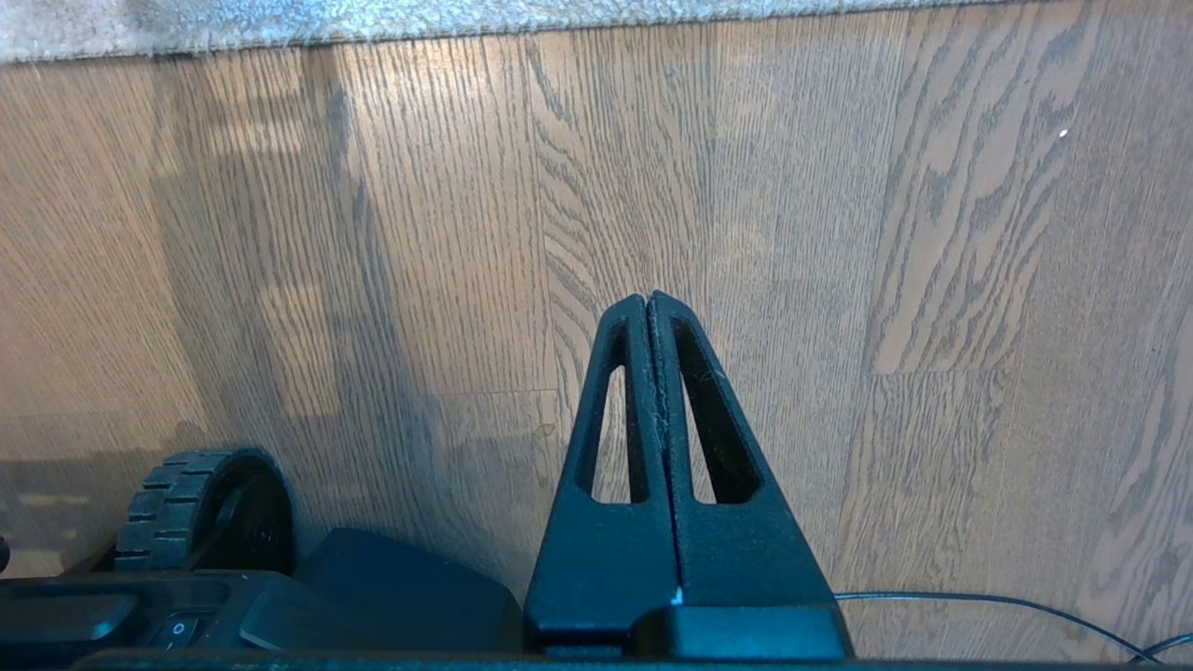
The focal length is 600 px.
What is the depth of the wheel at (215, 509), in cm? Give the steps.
Actual size ≈ 12.7 cm
Edge pixels: (129, 509), (290, 509)
Apparent size = 290 - 129 = 161 px
Depth = focal length · actual size / apparent size = 600 · 12.7 / 161 = 47.3 cm
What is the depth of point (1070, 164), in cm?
42.0
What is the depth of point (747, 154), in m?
0.416
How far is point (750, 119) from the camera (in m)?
0.407
